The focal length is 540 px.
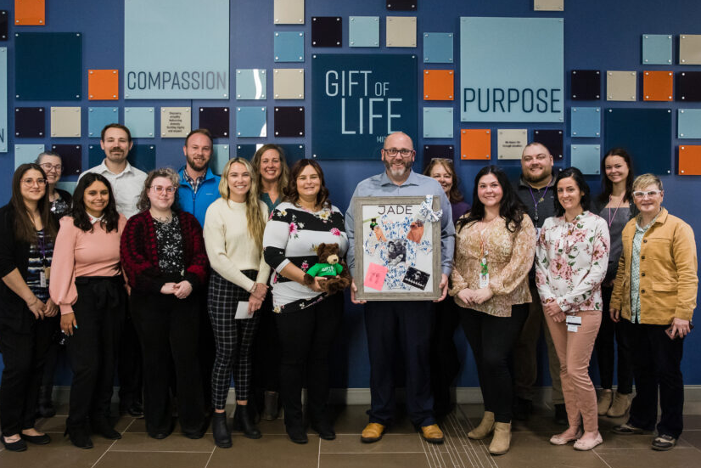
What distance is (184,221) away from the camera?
3158mm

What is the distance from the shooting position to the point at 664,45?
13.1ft

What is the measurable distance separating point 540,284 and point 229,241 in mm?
1828

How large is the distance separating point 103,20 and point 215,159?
1286 millimetres

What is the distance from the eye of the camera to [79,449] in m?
3.09

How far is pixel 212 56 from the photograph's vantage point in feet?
12.6

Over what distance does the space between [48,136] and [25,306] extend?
1.41m

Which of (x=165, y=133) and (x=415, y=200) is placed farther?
(x=165, y=133)

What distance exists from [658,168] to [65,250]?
4041mm

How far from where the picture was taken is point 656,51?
398cm

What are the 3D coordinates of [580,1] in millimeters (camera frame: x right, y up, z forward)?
(1685, 1702, 3939)

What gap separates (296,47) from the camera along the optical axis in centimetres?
384

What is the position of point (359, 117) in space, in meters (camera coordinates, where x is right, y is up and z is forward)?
(0.06, 0.84, 3.86)

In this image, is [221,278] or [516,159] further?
[516,159]

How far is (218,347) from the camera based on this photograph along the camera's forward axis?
3.18 meters

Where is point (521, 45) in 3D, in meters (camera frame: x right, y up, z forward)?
(1.24, 1.37, 3.92)

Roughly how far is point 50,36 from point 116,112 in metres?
0.72

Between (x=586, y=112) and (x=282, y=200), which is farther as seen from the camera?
(x=586, y=112)

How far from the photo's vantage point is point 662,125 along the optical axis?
13.1ft

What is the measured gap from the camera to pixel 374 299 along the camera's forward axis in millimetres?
3100

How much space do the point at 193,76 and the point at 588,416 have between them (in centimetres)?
340
